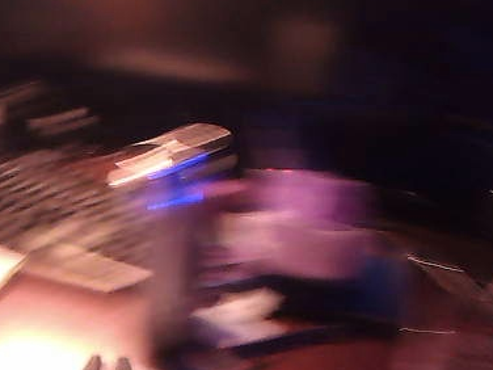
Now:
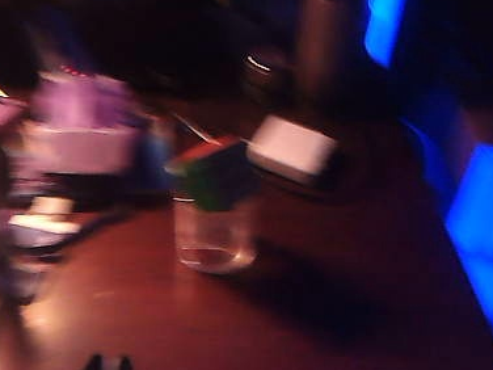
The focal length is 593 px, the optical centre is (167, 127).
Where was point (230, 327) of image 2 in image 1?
out of view
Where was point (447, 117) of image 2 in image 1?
out of view
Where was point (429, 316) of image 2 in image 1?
out of view
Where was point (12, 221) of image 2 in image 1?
[211, 305]
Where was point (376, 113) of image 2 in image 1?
out of view
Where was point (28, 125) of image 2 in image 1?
[241, 212]
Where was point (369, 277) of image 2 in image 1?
out of view
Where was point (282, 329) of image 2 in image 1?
out of view
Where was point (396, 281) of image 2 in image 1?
out of view
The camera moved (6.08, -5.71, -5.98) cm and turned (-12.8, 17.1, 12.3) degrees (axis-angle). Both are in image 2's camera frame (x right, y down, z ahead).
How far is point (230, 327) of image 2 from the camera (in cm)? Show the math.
In image 1: out of view, so can't triangulate
Depth ~ 57.8 cm
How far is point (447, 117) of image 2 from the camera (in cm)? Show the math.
In image 1: out of view, so can't triangulate
Depth ~ 84.4 cm
